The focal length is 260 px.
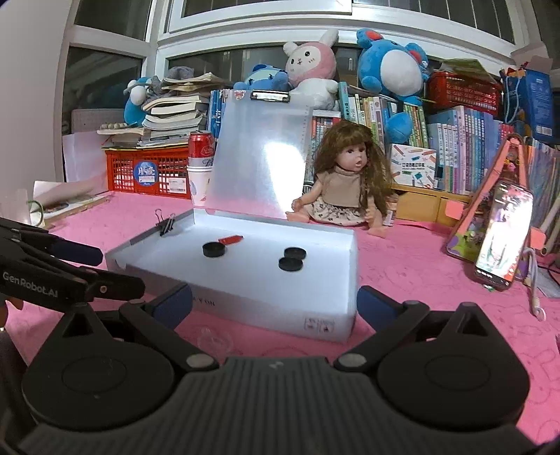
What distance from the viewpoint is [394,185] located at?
0.568 meters

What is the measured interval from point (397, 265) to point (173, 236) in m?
0.375

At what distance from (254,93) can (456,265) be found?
23.19 inches

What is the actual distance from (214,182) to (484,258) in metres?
0.581

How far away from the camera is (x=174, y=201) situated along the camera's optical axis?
664mm

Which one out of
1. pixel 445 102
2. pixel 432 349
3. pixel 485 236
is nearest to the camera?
pixel 432 349

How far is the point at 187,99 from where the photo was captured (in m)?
0.609

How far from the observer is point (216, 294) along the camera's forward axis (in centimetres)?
23.8

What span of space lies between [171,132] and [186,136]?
5.8 centimetres

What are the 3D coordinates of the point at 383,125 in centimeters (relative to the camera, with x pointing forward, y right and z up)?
(59.9, 27.4, 25.1)

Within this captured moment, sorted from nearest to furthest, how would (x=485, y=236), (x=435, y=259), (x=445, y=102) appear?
1. (x=485, y=236)
2. (x=435, y=259)
3. (x=445, y=102)

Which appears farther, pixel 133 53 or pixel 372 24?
pixel 133 53

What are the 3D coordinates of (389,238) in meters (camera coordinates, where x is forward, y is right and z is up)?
(0.489, 0.224, -0.031)

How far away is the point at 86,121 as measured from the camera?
24.88 inches

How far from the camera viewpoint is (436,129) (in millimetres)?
528

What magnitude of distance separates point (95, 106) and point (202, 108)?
16.81 inches

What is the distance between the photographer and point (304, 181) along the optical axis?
603 mm

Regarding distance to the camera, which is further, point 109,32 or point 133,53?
point 133,53

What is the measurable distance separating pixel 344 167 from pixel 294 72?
0.359 m

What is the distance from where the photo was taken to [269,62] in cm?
77.4

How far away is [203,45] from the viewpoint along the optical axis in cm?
78.0

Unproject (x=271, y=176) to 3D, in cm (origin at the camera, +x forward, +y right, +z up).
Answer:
(59.9, -1.3, 10.9)
